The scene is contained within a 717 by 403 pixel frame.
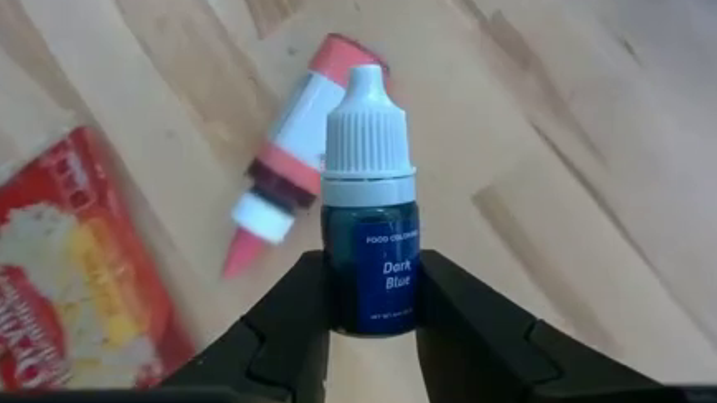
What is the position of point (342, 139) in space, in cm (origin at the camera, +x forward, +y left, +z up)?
(9.7, 0.3, 1.1)

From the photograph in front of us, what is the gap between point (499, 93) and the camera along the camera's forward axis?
25.8 centimetres

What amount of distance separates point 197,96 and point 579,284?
20.8 cm

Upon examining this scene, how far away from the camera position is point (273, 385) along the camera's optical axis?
0.059 metres

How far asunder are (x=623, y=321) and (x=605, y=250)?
0.032m

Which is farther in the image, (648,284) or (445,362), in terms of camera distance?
(648,284)

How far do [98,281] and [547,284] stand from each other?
0.701 feet

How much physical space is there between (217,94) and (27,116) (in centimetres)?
11.3

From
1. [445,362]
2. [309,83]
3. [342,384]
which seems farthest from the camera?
[342,384]

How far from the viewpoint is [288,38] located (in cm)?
27.4

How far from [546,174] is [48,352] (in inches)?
9.98

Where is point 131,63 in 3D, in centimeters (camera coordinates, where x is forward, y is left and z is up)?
(28.5, 12.4, 7.5)

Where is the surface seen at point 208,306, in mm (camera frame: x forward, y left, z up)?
(269, 76, -53)

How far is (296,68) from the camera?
0.272 metres

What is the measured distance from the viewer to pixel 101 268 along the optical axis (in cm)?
25.9

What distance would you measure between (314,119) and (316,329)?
166 millimetres

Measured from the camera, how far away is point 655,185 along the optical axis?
0.247 meters

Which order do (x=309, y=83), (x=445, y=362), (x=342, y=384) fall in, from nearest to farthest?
(x=445, y=362) → (x=309, y=83) → (x=342, y=384)

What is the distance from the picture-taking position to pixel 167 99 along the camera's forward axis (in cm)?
28.1

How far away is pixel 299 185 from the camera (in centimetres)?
23.5

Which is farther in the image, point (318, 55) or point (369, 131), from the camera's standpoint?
point (318, 55)

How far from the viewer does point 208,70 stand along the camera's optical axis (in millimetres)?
279

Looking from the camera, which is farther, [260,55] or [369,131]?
[260,55]
